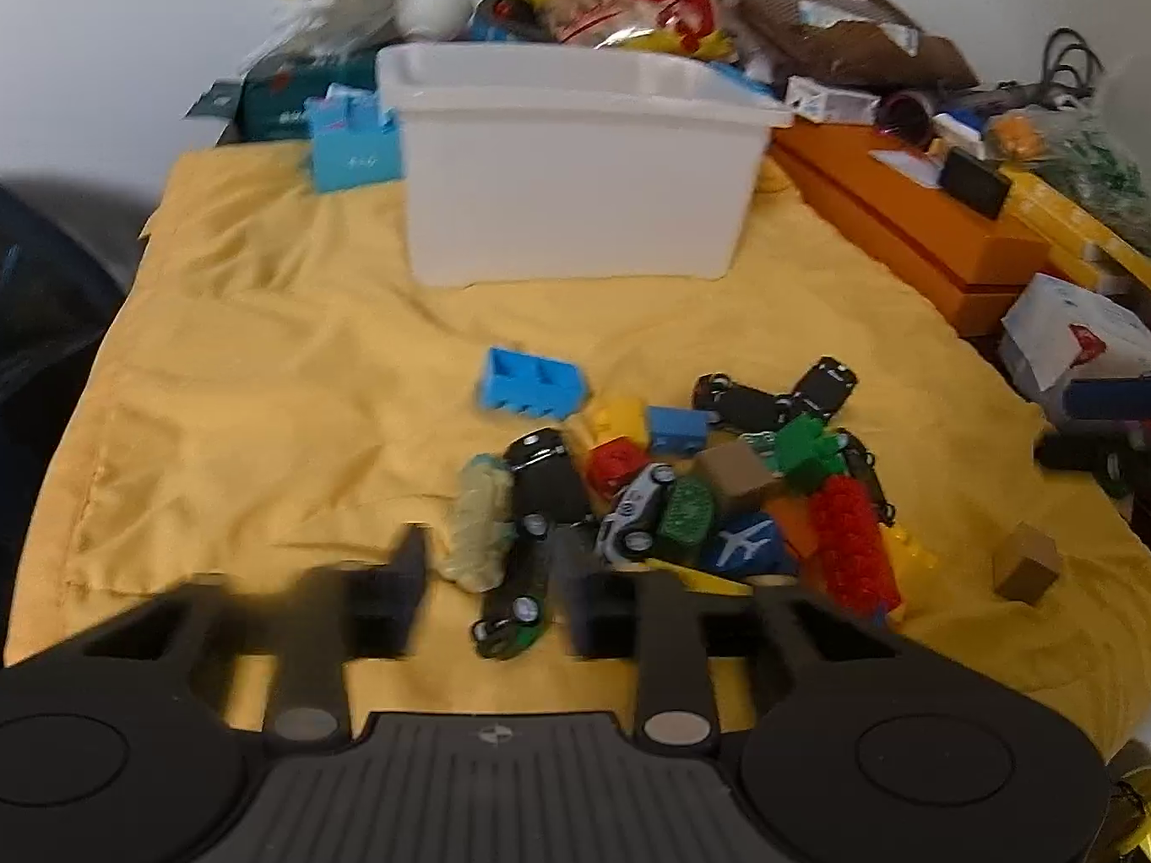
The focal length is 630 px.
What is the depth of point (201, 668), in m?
0.070
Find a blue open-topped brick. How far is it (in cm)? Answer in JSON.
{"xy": [533, 382], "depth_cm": 31.7}
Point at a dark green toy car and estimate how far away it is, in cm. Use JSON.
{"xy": [516, 599], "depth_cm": 22.3}
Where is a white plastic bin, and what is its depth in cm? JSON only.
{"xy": [575, 177], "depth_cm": 37.8}
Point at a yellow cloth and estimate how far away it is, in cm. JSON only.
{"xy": [254, 388], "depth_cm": 32.3}
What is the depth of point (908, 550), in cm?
23.0
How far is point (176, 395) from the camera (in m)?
0.315
